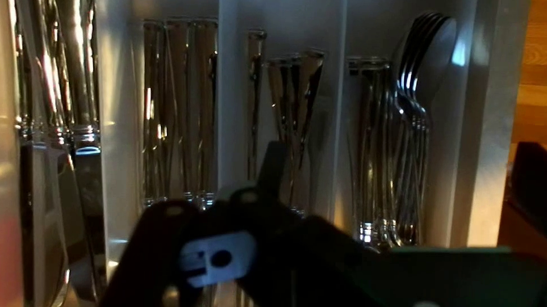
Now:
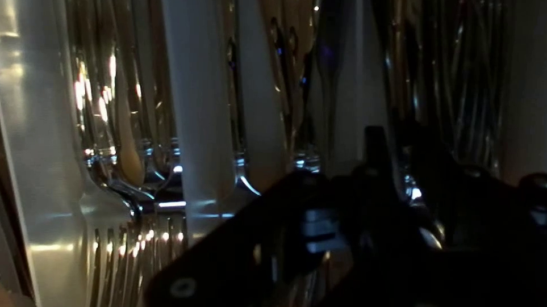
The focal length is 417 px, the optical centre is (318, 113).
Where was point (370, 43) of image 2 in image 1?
[342, 152]
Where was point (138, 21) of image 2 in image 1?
[191, 128]
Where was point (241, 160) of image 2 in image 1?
hidden
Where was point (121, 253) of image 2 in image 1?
hidden
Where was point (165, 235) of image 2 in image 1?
hidden
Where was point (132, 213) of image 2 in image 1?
hidden
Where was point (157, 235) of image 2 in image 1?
hidden
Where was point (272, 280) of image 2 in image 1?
on the gripper
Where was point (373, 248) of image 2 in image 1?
on the gripper
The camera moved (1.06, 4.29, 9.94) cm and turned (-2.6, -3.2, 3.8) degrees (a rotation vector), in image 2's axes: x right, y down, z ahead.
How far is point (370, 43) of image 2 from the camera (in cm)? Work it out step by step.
In image 1: (342, 152)
Lens distortion: small
Corrected for the turn = (342, 152) rotated by (2.6, 3.2, -3.8) degrees = (367, 131)
Disparity in y = 131 - 43 = 88 px
Pixels from centre = 131 - 113 = 18 px
Depth = (focal length * move down - pixels from centre * move ahead) / disparity = (417 * 4.29 - 18 * 9.94) / 88 = (1788.93 - 178.92) / 88 = 1610.01 / 88 = 18.3 cm
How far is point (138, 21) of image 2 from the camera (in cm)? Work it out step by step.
In image 1: (191, 128)
Lens distortion: small
Corrected for the turn = (191, 128) rotated by (2.6, 3.2, -3.8) degrees = (217, 116)
Disparity in y = 116 - 21 = 95 px
Pixels from centre = 116 - 113 = 3 px
Depth = (focal length * move down - pixels from centre * move ahead) / disparity = (417 * 4.29 - 3 * 9.94) / 95 = (1788.93 - 29.82) / 95 = 1759.11 / 95 = 18.5 cm
